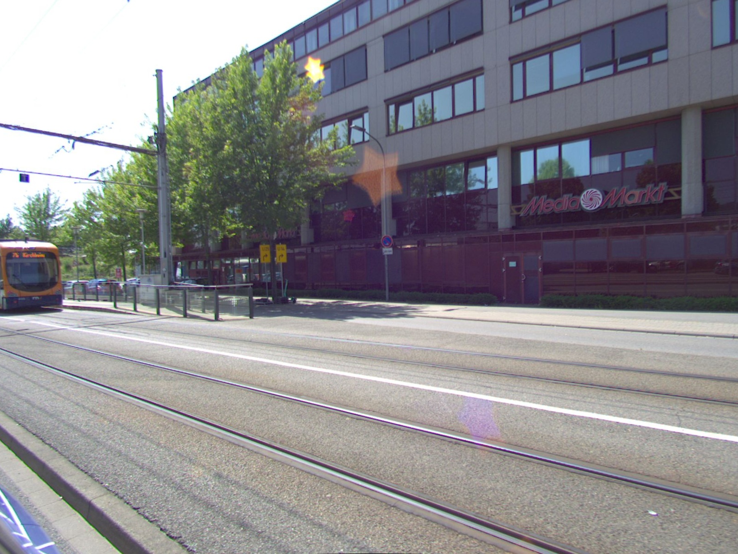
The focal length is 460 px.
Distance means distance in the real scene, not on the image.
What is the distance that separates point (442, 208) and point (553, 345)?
1838 cm

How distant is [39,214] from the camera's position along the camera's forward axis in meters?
49.2

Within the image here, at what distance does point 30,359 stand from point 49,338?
3.73 metres

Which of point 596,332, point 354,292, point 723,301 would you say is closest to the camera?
point 596,332

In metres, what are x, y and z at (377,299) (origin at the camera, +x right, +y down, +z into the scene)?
(0.49, 1.15, 24.45)

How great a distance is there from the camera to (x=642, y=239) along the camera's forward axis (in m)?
16.9

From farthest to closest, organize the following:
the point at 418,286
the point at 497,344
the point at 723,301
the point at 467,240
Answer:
the point at 418,286, the point at 467,240, the point at 723,301, the point at 497,344

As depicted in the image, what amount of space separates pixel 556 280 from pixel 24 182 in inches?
808

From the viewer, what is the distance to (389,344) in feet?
26.9

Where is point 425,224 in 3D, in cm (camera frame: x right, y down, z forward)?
(322, -286, 2589)

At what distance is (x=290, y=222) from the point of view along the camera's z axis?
68.8 ft

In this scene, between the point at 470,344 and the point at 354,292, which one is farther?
the point at 354,292

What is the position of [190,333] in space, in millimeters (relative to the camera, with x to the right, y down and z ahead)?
(-4458, 1363, 11532)

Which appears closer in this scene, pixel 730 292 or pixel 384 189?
pixel 730 292

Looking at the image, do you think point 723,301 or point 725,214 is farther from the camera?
point 725,214

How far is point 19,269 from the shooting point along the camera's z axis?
21.9 metres

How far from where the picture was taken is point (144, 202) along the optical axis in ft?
89.5

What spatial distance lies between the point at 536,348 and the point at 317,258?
2221 cm

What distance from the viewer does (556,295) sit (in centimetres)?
1890

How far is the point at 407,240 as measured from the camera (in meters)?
23.9

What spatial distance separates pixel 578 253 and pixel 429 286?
289 inches

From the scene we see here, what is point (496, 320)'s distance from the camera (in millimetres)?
13138

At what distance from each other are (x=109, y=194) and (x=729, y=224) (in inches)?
1363
